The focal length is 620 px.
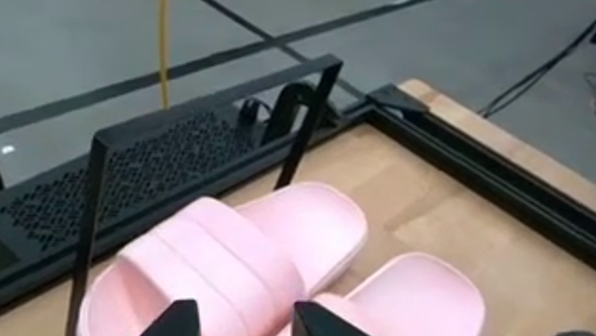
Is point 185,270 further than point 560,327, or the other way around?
point 560,327

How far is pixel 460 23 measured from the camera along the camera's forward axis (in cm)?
401.4

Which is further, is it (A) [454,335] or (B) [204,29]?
(B) [204,29]

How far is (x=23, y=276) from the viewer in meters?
0.388

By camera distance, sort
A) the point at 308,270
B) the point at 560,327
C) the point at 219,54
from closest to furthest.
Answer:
the point at 308,270 < the point at 560,327 < the point at 219,54

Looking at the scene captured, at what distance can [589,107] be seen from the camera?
3.633 m

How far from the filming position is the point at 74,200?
87.8 centimetres

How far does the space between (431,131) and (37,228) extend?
53.3cm

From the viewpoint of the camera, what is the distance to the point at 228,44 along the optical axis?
112.39 inches

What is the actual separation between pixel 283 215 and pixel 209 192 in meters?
0.114

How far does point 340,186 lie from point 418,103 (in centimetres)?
22.6

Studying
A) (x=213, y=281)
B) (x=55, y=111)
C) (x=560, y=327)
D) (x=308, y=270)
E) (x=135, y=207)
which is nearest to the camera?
(x=213, y=281)

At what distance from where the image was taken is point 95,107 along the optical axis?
2.095 meters

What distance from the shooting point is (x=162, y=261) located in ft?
1.108

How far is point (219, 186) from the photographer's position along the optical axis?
0.538 metres

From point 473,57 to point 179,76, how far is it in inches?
71.95

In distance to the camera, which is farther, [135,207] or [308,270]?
[135,207]

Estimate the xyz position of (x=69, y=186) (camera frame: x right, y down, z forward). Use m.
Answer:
(-0.348, 0.028, 0.896)

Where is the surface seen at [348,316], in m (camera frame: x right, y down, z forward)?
(0.026, 0.081, 0.339)

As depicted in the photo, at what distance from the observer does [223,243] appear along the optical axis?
0.352 metres

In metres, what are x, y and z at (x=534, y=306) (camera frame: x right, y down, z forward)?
(0.210, 0.127, 0.589)

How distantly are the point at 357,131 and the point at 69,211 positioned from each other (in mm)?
427

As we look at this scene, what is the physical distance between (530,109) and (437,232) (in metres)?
2.946
